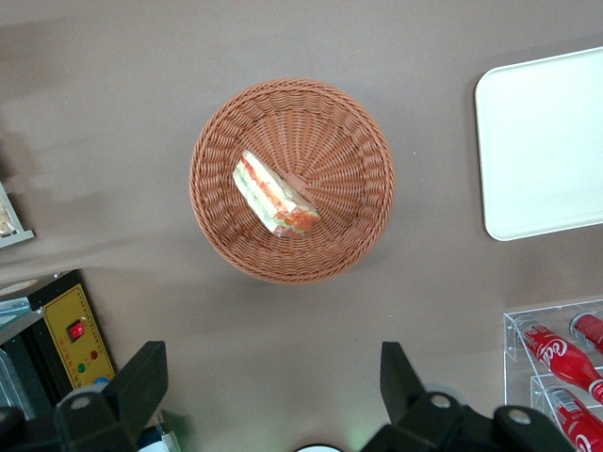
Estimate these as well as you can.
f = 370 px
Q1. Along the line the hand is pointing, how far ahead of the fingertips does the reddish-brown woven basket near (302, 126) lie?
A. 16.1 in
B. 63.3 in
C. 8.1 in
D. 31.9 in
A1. A. 16.1 in

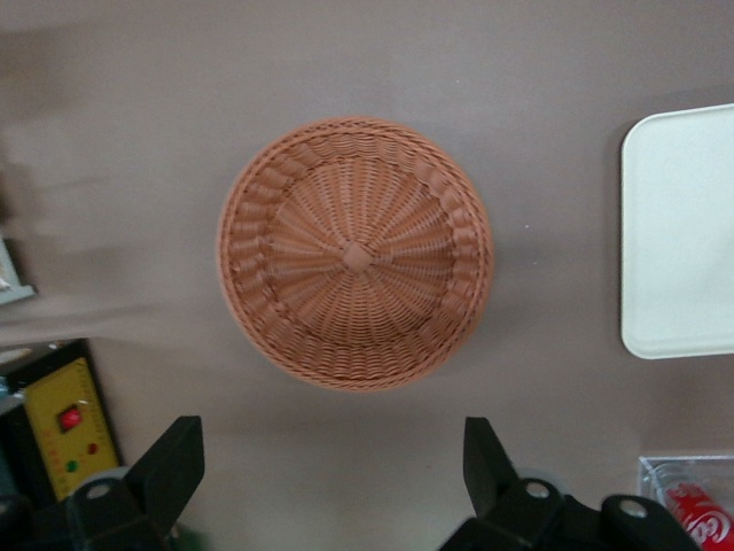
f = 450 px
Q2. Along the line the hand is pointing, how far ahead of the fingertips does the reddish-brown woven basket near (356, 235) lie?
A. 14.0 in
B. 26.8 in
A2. A. 14.0 in

